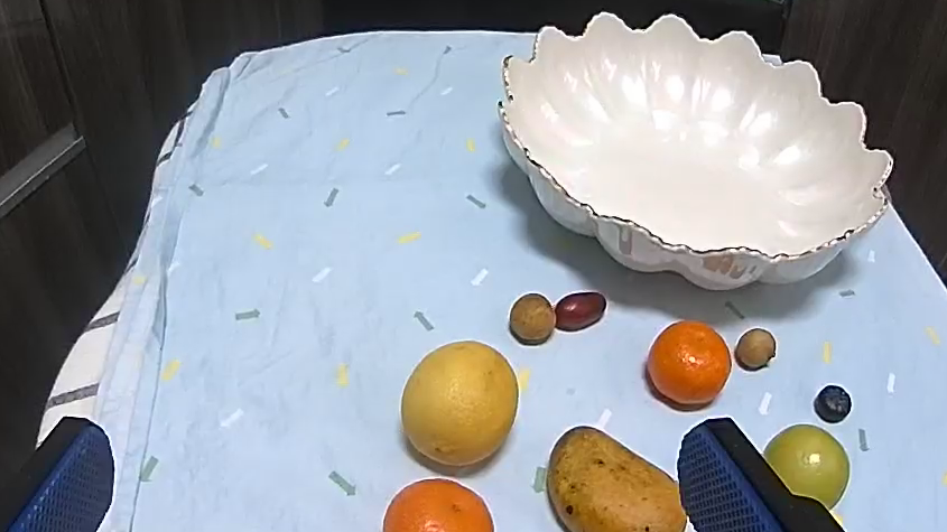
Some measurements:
Operator: teleop here, will the lemon at (462,388) fit between the pads at 0.028 meters open?
Robot: No.
Operator: closer to camera: the lemon at (462,388) or the white scalloped bowl at (705,160)?
Robot: The lemon is nearer the lens.
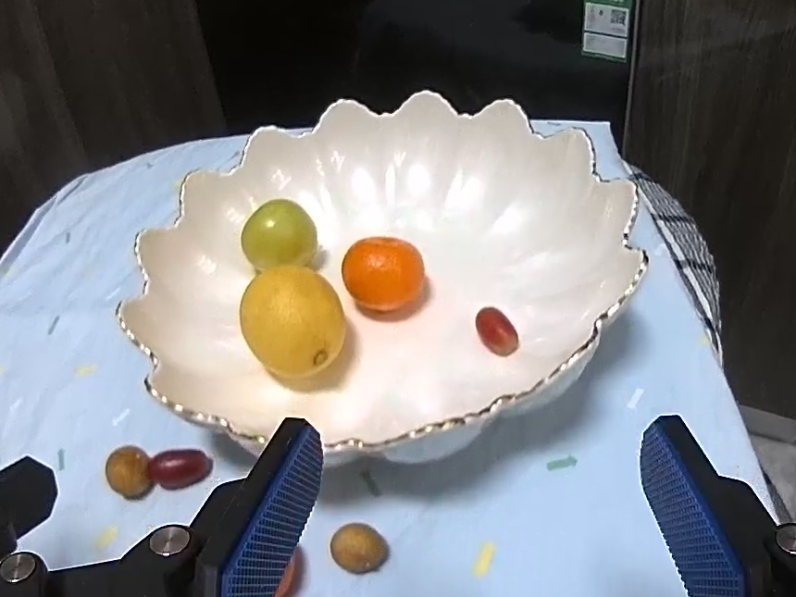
Operator: closer to camera: the white scalloped bowl at (510,215) or the small oblong red fruit at (171,469)?
Robot: The small oblong red fruit is nearer the lens.
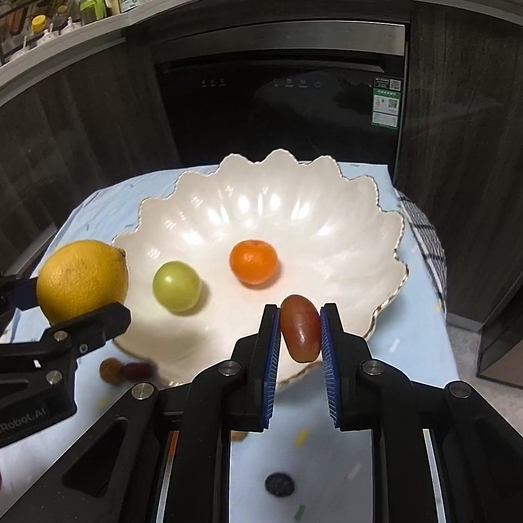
Operator: closer to camera: the small oblong red fruit at (298,319) or the white scalloped bowl at (327,228)?
Robot: The small oblong red fruit is nearer the lens.
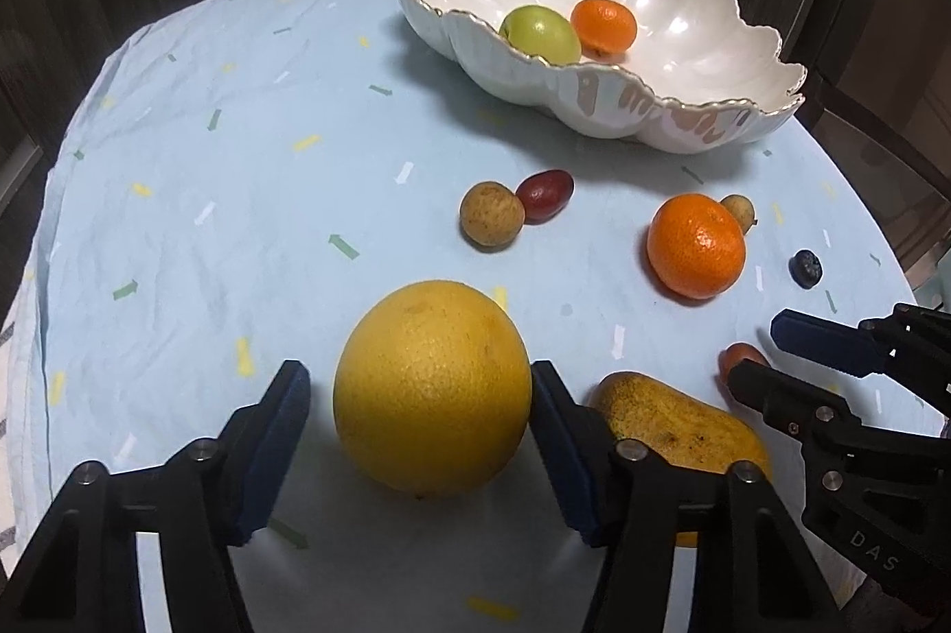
Operator: closer to camera: the brownish-yellow fruit at (434,376) or the small orange at (693,241)?
Robot: The brownish-yellow fruit is nearer the lens.
